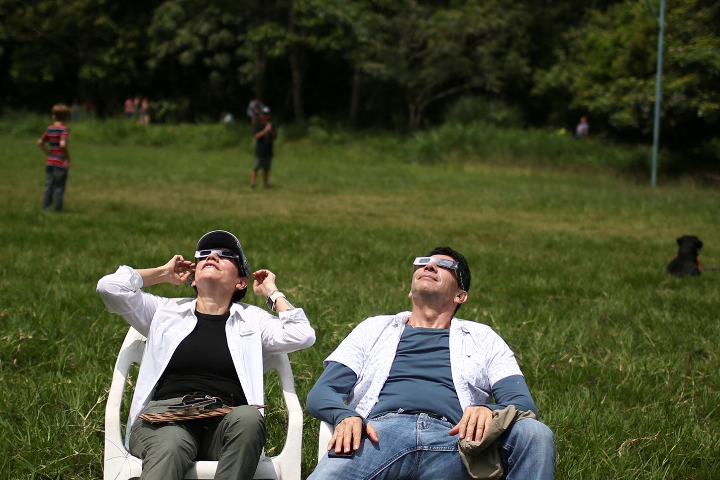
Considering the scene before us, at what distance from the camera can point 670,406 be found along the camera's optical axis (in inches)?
220

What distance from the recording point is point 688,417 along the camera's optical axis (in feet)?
17.6

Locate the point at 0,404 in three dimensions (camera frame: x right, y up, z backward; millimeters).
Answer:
(-1988, -903, -5060)

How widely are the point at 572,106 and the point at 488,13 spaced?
5900 millimetres

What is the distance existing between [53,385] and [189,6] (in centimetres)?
4053

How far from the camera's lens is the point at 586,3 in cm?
4372

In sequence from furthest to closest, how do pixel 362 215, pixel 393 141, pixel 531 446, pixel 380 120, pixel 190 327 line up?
1. pixel 380 120
2. pixel 393 141
3. pixel 362 215
4. pixel 190 327
5. pixel 531 446

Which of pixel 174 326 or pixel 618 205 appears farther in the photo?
pixel 618 205

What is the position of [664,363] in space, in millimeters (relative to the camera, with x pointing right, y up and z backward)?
(2135, -862, -6515)

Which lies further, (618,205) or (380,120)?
(380,120)

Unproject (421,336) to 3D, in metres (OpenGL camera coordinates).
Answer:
(0.28, -0.44, -4.25)

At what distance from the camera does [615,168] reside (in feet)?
101

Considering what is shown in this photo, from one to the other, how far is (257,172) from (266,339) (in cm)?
1894

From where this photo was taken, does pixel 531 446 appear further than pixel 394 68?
No

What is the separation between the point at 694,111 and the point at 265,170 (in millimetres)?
15334

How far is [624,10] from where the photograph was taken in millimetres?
38353

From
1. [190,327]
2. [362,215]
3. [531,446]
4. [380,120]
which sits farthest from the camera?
[380,120]

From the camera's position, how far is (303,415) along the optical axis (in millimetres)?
4659

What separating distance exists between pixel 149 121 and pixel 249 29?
8168 mm

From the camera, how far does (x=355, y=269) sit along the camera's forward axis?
10109mm

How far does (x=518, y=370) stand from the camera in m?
3.93

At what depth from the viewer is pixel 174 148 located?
38.0 metres

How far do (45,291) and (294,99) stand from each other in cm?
3540
